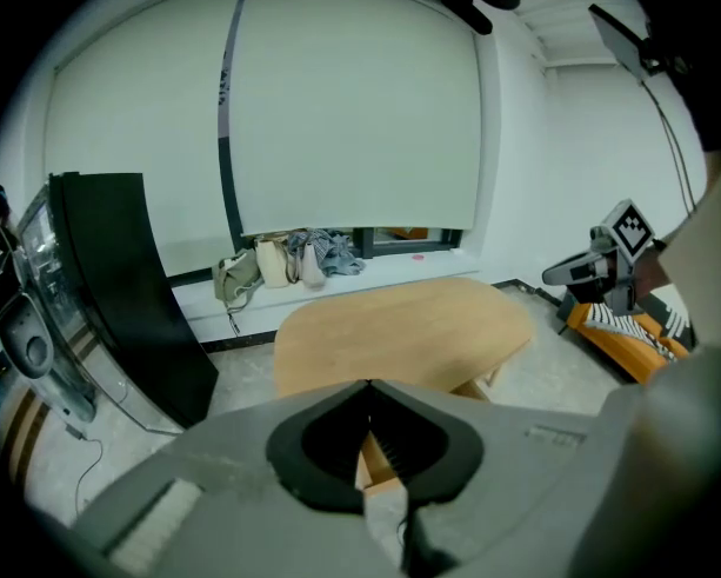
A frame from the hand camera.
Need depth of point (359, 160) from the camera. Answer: 88.8 centimeters.
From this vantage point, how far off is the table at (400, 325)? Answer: I'd say 54.6 centimeters.
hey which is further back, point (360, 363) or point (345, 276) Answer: point (345, 276)
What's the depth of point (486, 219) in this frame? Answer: Depth: 115.8 centimeters.
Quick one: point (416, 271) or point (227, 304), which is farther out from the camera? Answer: Point (416, 271), by depth.
